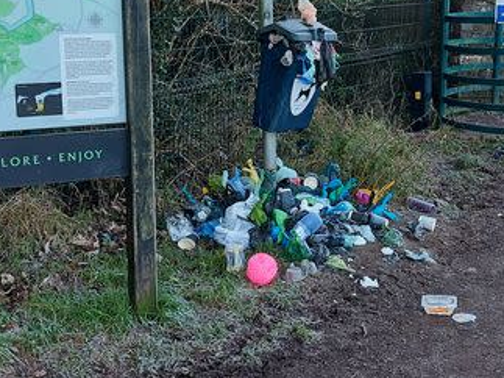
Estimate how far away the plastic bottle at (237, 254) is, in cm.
485.9
